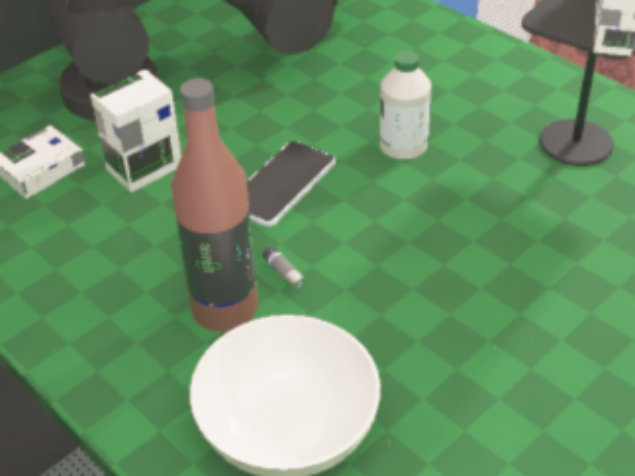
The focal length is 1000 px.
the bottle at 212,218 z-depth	98.1 centimetres
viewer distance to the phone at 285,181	126.6 centimetres
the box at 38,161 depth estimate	127.5 centimetres
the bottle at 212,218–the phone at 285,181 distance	29.7 centimetres
